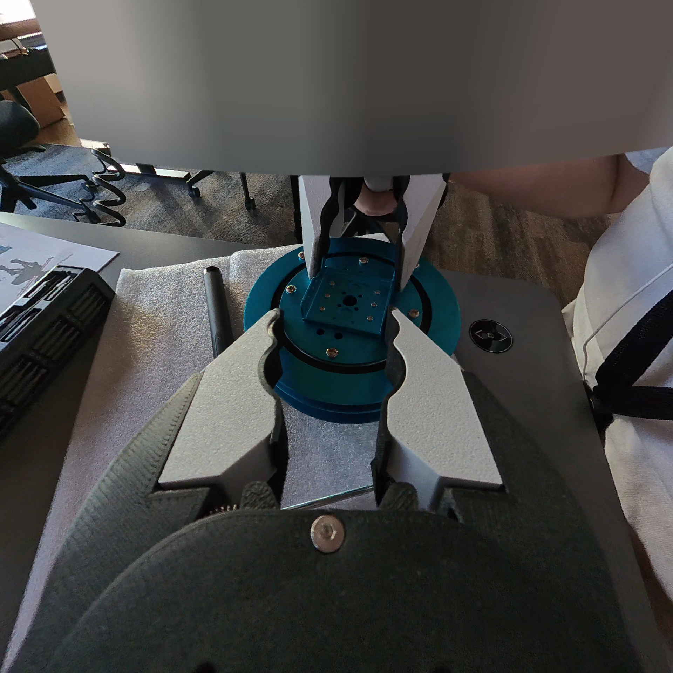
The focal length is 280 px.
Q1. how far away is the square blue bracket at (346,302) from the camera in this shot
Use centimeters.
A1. 16.3 cm

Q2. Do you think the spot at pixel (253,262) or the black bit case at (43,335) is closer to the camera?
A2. the black bit case at (43,335)

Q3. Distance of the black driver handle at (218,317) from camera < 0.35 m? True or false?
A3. true

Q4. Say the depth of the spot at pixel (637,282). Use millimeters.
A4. 182 mm

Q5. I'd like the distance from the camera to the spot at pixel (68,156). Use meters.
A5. 2.017 m

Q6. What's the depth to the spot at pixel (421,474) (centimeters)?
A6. 6.5 cm

